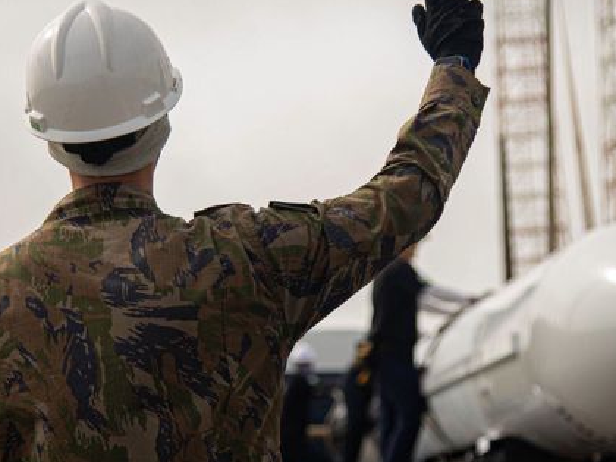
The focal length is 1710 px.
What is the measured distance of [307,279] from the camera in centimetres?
271

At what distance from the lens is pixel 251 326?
2.69m

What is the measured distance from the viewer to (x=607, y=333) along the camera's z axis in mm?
7269

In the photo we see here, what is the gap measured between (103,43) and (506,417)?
5915mm

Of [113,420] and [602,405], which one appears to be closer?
[113,420]

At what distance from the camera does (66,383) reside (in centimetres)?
269

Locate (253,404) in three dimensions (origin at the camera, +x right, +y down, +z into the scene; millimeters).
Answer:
(-87, 273, 2703)

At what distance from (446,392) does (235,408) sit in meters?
7.43

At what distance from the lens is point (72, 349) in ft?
8.86

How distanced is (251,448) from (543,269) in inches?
229

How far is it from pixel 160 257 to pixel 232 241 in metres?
0.12

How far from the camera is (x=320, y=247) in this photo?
2.69 metres

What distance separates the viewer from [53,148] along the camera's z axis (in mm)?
2941

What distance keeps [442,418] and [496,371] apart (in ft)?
5.27

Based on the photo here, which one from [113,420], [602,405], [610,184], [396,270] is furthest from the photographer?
[610,184]

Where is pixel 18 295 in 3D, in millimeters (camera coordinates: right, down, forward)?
(-463, 103, 2763)

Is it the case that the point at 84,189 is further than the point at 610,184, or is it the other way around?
the point at 610,184

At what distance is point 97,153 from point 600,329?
475 cm

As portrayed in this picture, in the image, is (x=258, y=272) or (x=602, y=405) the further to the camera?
(x=602, y=405)

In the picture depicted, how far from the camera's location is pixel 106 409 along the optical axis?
2660 mm

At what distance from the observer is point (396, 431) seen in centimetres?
1061

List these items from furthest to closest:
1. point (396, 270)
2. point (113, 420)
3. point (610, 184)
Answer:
point (610, 184) > point (396, 270) > point (113, 420)

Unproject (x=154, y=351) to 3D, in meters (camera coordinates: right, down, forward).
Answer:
(-0.24, 0.19, 2.66)
